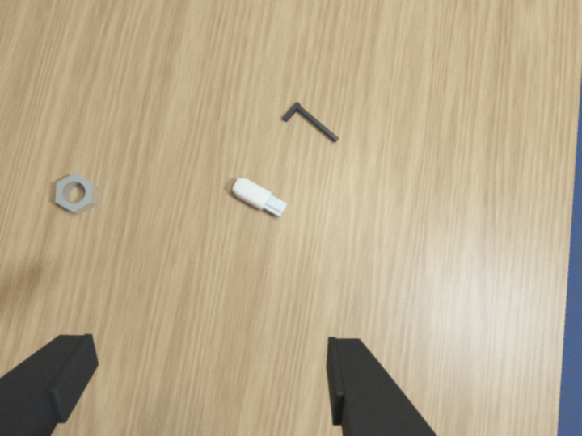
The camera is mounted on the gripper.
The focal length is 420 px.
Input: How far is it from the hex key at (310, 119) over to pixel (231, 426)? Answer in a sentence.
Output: The distance is about 25.1 cm.
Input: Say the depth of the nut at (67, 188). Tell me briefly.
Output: 31.9 cm, roughly.
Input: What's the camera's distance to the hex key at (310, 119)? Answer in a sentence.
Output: I'd estimate 34.9 cm.
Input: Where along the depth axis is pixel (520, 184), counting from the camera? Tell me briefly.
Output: Close to 36.7 cm.
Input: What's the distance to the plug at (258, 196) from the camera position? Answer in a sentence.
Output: The camera is 32.8 cm from the plug at (258, 196).
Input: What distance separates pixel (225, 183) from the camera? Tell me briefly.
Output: 34.0 cm, roughly.
